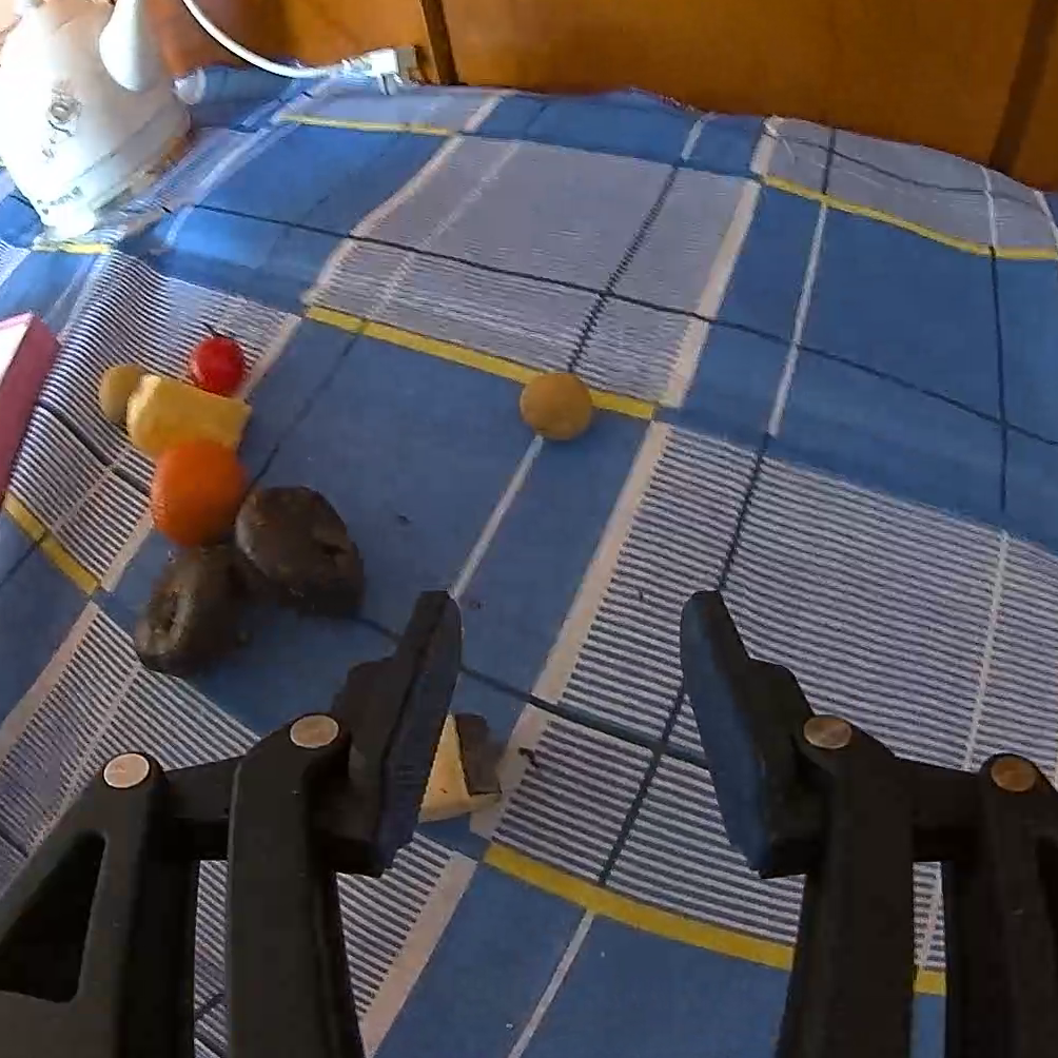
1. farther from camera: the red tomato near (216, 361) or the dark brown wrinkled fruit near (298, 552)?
Between the dark brown wrinkled fruit near (298, 552) and the red tomato near (216, 361), the one that lies farther from the camera is the red tomato.
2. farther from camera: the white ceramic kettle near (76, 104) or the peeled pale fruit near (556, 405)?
Between the peeled pale fruit near (556, 405) and the white ceramic kettle near (76, 104), the one that lies farther from the camera is the white ceramic kettle.
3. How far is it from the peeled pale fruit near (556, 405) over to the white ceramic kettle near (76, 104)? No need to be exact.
The vector from the peeled pale fruit near (556, 405) to the white ceramic kettle near (76, 104) has a length of 16 inches.
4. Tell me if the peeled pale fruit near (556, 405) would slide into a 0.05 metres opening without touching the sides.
Yes
